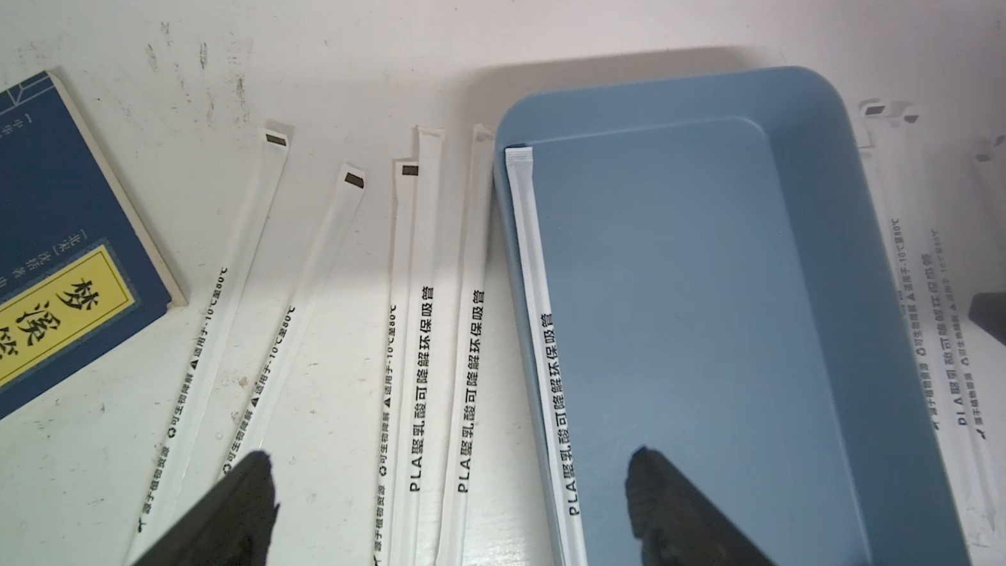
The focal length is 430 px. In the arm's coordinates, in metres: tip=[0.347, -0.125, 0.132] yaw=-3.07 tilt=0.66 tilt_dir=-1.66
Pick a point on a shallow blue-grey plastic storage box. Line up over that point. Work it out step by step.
Shallow blue-grey plastic storage box: pixel (735, 356)
Where the gripper would land: (434, 386)
Gap right in the image ≈ 0.163 m
Gap up in the image ≈ 0.012 m
Image right, in the arm's axes = (cos(yaw), sin(yaw)) = (cos(-3.07), sin(-3.07)) = (-0.997, -0.072)
Image up, in the arm's axes = (-sin(yaw), cos(yaw)) = (0.072, -0.997)
Move = gap right × image right + gap up × image up = 0.163 × (-0.997, -0.072) + 0.012 × (0.072, -0.997) = (-0.162, -0.024) m
New position = tip + move = (0.347, -0.125) + (-0.162, -0.024) = (0.185, -0.149) m
Length of the move = √((-0.162)² + (-0.024)²) = 0.164 m
Lined up before the move (within 0.02 m)? 0.164 ≥ 0.02, so no
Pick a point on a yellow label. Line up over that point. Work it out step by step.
Yellow label: pixel (76, 300)
Where the gripper would land: (434, 386)
Gap right in the image ≈ -0.162 m
Gap up in the image ≈ 0.039 m
Image right, in the arm's axes = (cos(yaw), sin(yaw)) = (cos(-3.07), sin(-3.07)) = (-0.997, -0.072)
Image up, in the arm's axes = (-sin(yaw), cos(yaw)) = (0.072, -0.997)
Move = gap right × image right + gap up × image up = -0.162 × (-0.997, -0.072) + 0.039 × (0.072, -0.997) = (0.164, -0.027) m
New position = tip + move = (0.347, -0.125) + (0.164, -0.027) = (0.511, -0.152) m
Length of the move = √(0.164² + (-0.027)²) = 0.166 m
Lined up before the move (within 0.02 m)? 0.166 ≥ 0.02, so no
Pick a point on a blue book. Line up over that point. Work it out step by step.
Blue book: pixel (8, 255)
Where the gripper would land: (434, 386)
Gap right in the image ≈ -0.193 m
Gap up in the image ≈ 0.058 m
Image right, in the arm's axes = (cos(yaw), sin(yaw)) = (cos(-3.07), sin(-3.07)) = (-0.997, -0.072)
Image up, in the arm's axes = (-sin(yaw), cos(yaw)) = (0.072, -0.997)
Move = gap right × image right + gap up × image up = -0.193 × (-0.997, -0.072) + 0.058 × (0.072, -0.997) = (0.197, -0.044) m
New position = tip + move = (0.347, -0.125) + (0.197, -0.044) = (0.544, -0.169) m
Length of the move = √(0.197² + (-0.044)²) = 0.202 m
Lined up before the move (within 0.02 m)? 0.202 ≥ 0.02, so no
